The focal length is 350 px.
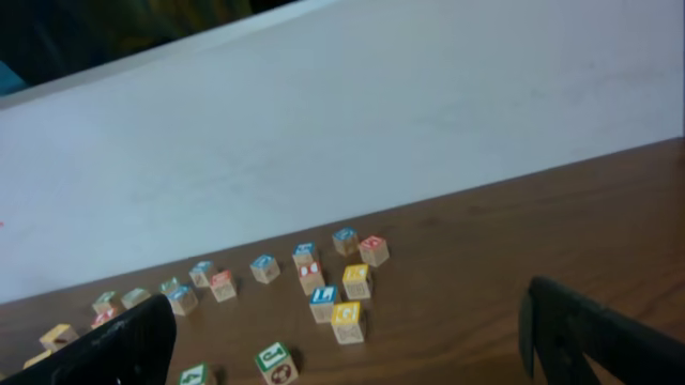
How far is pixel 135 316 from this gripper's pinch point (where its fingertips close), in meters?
0.049

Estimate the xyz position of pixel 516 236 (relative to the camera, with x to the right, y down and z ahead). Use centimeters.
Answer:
(23.8, 6.2, 46.4)

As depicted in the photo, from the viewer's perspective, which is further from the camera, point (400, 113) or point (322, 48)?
point (400, 113)

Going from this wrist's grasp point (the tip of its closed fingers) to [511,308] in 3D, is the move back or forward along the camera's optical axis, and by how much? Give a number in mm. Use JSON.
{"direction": "forward", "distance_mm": 262}

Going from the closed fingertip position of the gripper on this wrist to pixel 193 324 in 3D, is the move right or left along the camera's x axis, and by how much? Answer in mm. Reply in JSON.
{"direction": "left", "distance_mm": 201}

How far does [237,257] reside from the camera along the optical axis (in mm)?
628

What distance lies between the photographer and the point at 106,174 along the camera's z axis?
625 mm

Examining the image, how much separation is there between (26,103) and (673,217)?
38.02 inches

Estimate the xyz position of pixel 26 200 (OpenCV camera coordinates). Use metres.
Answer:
(-0.587, 0.018, 0.644)

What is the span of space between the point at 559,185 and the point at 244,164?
528 mm

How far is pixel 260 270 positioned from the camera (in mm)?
515

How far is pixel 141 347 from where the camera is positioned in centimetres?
7.8

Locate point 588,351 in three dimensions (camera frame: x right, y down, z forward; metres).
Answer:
(0.051, 0.033, 0.071)

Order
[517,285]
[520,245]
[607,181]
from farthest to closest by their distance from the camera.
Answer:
[607,181] > [520,245] > [517,285]

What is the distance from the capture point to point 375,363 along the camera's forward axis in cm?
34.1

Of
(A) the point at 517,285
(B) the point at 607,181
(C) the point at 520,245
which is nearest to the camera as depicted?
(A) the point at 517,285

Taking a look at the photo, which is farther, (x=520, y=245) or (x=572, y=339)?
(x=520, y=245)

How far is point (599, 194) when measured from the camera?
50.4 centimetres

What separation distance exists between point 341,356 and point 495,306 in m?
0.170

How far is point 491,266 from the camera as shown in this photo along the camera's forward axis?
16.65 inches

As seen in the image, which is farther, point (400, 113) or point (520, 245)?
point (400, 113)

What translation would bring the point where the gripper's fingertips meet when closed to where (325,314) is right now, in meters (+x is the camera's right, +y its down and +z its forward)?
(-0.015, 0.110, 0.310)

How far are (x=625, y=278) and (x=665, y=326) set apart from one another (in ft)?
0.211

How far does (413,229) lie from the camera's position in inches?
21.85

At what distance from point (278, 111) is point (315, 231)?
0.223 meters

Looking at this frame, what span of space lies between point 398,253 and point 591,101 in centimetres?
42.1

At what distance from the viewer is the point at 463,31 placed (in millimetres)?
538
